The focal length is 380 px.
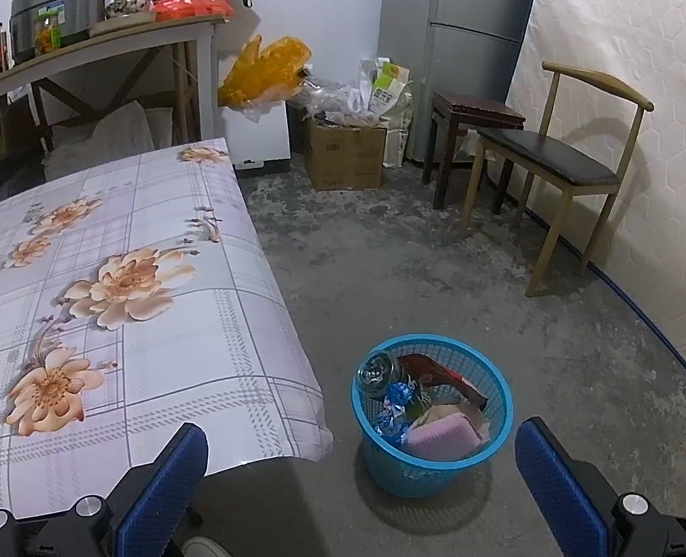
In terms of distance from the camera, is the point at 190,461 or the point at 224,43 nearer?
the point at 190,461

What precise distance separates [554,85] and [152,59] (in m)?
1.644

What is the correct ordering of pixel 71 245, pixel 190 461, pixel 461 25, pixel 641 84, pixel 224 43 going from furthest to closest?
pixel 224 43 > pixel 461 25 > pixel 641 84 > pixel 71 245 > pixel 190 461

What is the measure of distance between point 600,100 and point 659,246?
597 mm

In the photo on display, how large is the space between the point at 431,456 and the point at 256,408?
1.215ft

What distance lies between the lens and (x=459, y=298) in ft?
3.508

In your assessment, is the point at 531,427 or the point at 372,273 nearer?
the point at 531,427

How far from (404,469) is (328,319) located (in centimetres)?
53.1

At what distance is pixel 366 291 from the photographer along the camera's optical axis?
1.074 meters

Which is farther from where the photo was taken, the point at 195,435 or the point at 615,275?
the point at 615,275

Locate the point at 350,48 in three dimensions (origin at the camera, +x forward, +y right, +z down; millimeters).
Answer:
(1949, 28, -1358)

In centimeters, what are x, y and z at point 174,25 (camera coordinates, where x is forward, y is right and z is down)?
(65.4, -37.5, -57.4)

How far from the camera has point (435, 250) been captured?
50.03 inches

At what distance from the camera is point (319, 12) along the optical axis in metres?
1.756

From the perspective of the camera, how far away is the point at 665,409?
0.736 meters

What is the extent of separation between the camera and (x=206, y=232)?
1.228 ft

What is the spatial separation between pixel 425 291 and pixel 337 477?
0.617 metres

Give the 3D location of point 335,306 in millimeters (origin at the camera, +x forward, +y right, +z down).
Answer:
(1020, -21, 73)

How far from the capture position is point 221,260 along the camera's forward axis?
34.1cm

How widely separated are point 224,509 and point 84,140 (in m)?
1.307

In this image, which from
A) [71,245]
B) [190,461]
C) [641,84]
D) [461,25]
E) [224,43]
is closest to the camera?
[190,461]

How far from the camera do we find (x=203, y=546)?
46.8 centimetres

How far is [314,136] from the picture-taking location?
146.1 cm
